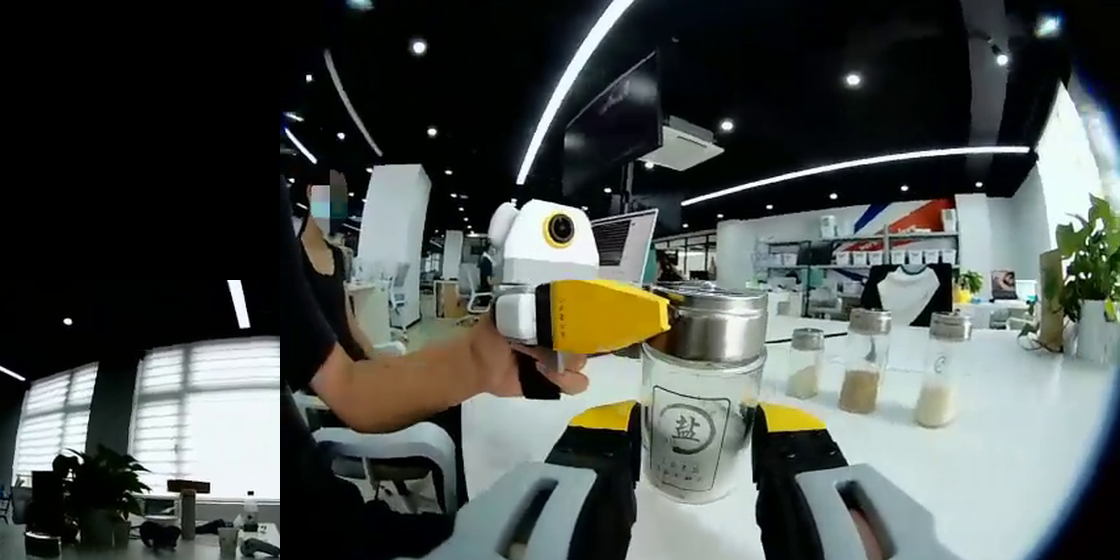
* **the potted plant at (99,494) observed depth:** 0.90 m
* **point-to-point distance the spot at pixel (180,373)–the potted plant at (99,494):** 2.18 m
* **camera-to-spot at pixel (248,455) distance:** 2.20 m
* **range the spot at pixel (137,544) to the spot at pixel (248,455):** 1.68 m
* **the spot at pixel (147,411) / the spot at pixel (237,466) distance:** 1.18 m
